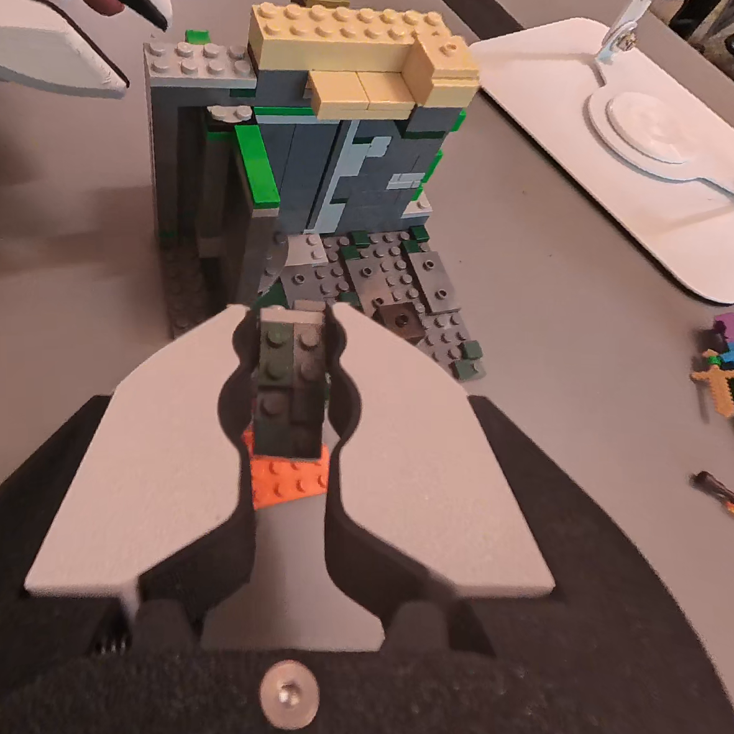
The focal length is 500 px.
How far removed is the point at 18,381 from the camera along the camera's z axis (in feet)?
0.54

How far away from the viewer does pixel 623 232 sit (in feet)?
1.01

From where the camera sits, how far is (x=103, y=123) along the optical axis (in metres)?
0.22

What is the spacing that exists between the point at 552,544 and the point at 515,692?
0.078ft

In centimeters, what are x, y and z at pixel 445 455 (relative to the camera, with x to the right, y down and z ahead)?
(1.2, 1.4, 8.6)

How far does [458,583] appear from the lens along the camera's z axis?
0.221 feet

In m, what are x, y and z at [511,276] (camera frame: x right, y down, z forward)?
(0.069, -0.047, 0.265)

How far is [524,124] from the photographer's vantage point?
319mm

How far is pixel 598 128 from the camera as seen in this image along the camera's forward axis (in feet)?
1.09

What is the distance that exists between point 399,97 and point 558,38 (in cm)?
30.1

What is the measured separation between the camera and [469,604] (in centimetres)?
6.6

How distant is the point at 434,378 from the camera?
102 millimetres

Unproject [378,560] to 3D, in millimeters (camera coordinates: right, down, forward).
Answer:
(1, 26, 70)

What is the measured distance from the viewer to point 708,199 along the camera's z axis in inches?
13.44
